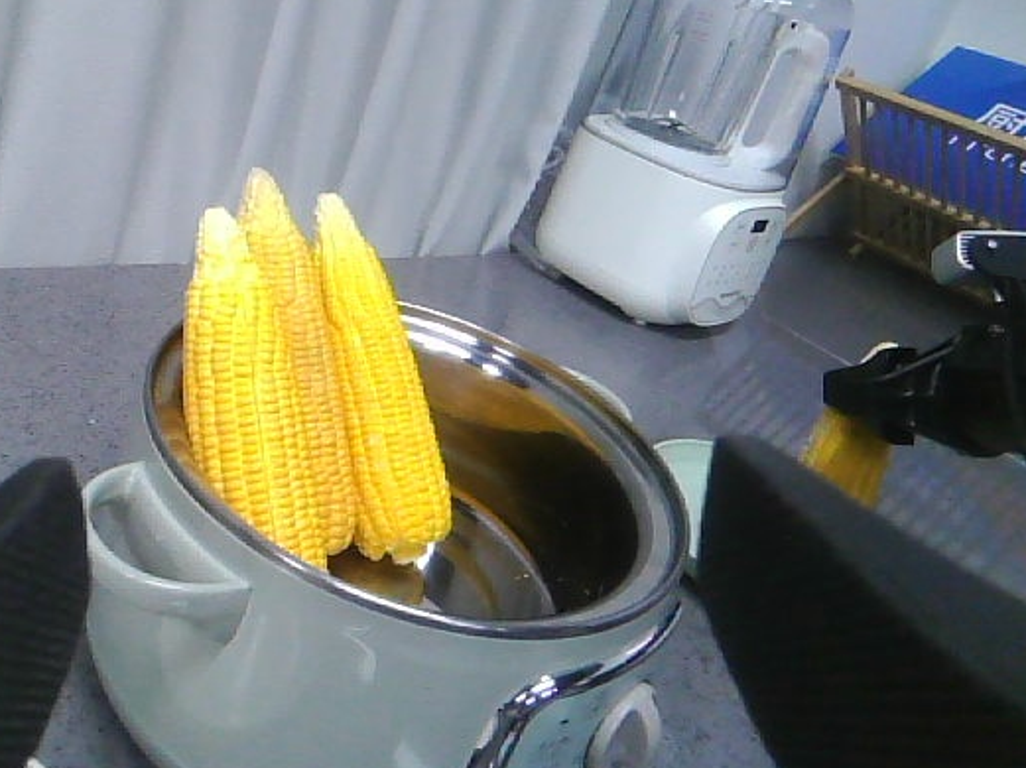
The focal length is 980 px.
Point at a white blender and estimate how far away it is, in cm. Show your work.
Location: (664, 211)
Endpoints: (599, 92), (789, 175)
Size in the image = √((789 - 599)² + (175 - 92)²) = 207 px
Actual size ≈ 20.7 cm
Depth = focal length × actual size / size in the image = 980 × 20.7 / 207 = 98.0 cm
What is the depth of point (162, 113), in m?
0.748
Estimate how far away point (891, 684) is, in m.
0.081
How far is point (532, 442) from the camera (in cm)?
49.0
